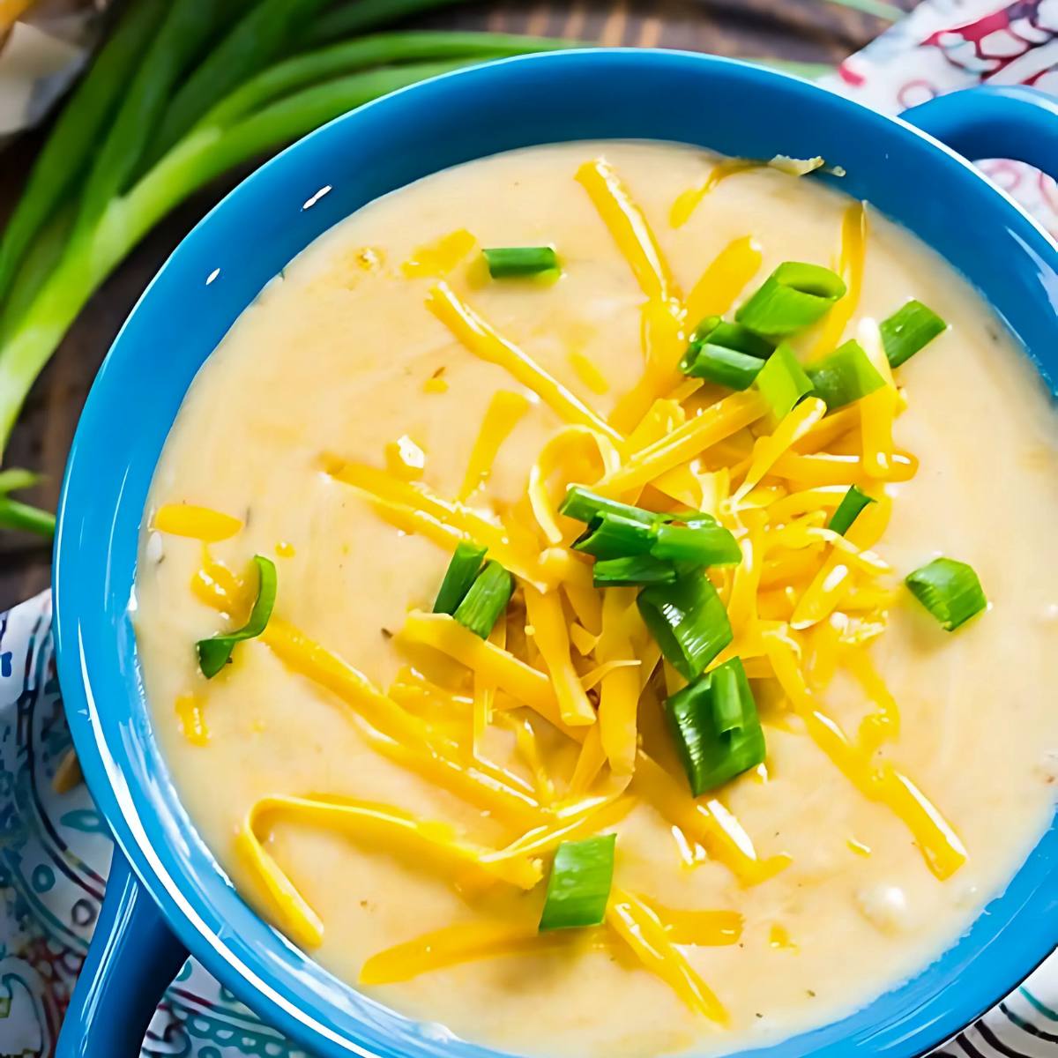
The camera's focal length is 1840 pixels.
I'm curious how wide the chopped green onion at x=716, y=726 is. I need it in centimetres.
1.1 cm
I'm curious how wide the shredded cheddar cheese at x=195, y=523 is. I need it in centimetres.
0.4 cm
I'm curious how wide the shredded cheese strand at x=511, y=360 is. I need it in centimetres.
0.3 cm
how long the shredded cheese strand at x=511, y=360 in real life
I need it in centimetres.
3.0 cm
